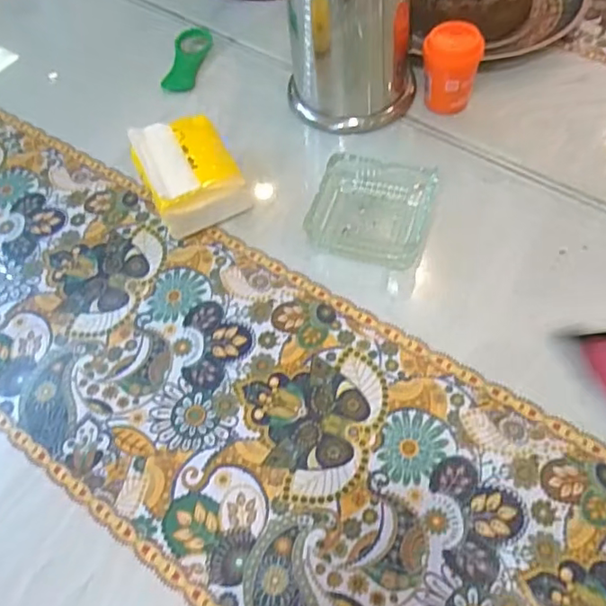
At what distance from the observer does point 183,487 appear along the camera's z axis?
0.444 m

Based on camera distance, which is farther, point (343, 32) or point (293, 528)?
point (343, 32)

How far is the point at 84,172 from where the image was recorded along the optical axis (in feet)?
2.067

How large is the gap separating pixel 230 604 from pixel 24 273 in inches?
14.26

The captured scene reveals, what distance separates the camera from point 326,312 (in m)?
0.514

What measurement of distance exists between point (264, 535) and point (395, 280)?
0.796 feet

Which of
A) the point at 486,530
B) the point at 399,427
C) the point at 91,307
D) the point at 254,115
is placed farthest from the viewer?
the point at 254,115

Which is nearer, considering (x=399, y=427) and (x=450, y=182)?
(x=399, y=427)

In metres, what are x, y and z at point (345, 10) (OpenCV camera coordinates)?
(0.040, -0.277, 0.547)

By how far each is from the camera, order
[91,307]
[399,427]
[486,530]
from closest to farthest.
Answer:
[486,530]
[399,427]
[91,307]

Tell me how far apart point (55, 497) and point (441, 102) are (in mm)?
526

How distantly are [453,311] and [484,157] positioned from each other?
0.641 ft

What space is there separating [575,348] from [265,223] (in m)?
0.303

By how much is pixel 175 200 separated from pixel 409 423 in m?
0.281

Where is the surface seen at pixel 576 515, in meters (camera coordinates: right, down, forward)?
(0.193, 0.150, 0.408)

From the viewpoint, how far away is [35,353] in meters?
0.515

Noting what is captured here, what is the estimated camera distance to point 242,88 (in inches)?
27.23

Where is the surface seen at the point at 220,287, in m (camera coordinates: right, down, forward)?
(-0.077, -0.015, 0.539)

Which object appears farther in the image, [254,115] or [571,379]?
[254,115]

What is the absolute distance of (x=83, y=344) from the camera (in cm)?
51.6

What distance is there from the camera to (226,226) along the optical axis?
0.577m

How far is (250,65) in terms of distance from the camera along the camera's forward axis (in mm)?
715

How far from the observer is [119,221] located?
590 mm
